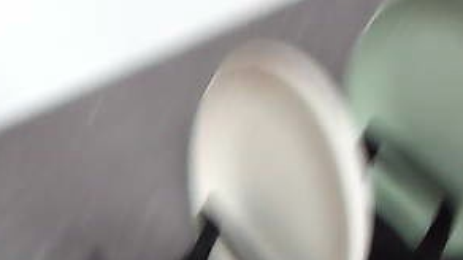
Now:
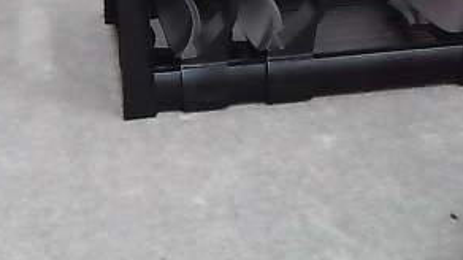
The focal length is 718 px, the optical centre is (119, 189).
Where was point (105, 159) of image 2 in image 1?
out of view
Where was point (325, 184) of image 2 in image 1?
out of view
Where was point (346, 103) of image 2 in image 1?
out of view
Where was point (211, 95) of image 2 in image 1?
out of view
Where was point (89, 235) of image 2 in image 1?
out of view
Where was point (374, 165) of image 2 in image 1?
out of view
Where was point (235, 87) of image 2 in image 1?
out of view
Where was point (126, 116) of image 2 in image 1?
out of view
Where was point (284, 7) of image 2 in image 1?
out of view
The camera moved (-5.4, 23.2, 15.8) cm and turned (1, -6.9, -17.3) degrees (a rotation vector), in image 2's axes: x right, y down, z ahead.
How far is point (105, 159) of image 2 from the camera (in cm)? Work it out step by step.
Same point in image 1: out of view, so can't triangulate
Depth by eye ≈ 33.0 cm
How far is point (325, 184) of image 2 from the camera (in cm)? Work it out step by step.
Same point in image 1: out of view, so can't triangulate
Depth by eye ≈ 30.9 cm
